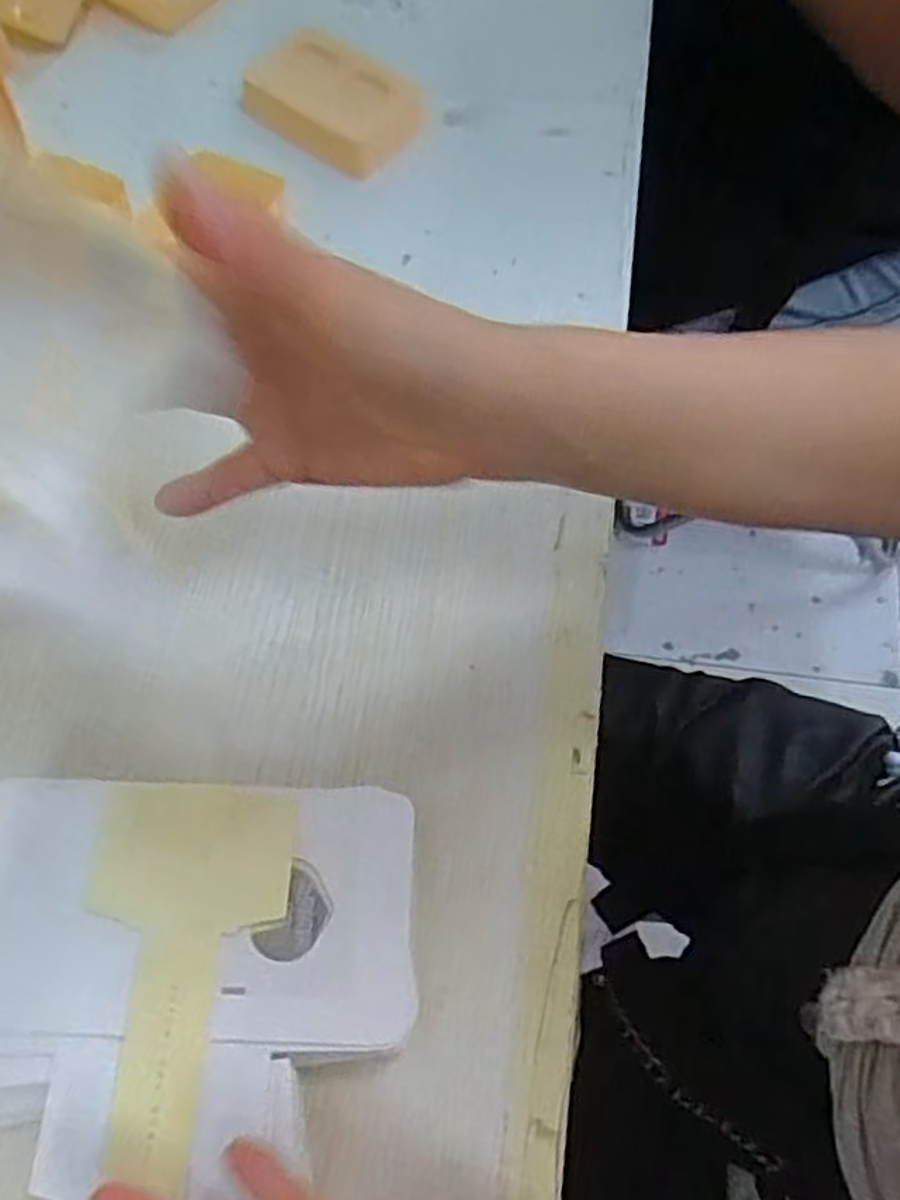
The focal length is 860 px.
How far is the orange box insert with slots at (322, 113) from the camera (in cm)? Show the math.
Opposite edges: (256, 60), (405, 148)
Physical size ≈ 10.3 cm
Size in pixels = √((405 - 256)² + (148 - 60)²) = 173 px
Depth = focal length · physical size / size in pixels = 860 · 10.3 / 173 = 51.2 cm
